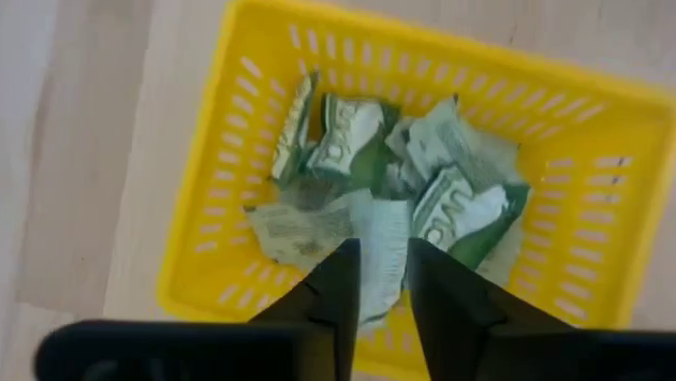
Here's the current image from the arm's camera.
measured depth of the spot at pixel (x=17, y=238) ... 0.175 m.
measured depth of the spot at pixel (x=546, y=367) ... 0.041 m.
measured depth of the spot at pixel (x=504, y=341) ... 0.050 m.
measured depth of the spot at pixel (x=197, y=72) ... 0.171 m.
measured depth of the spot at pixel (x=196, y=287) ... 0.122 m.
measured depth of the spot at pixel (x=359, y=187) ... 0.139 m.
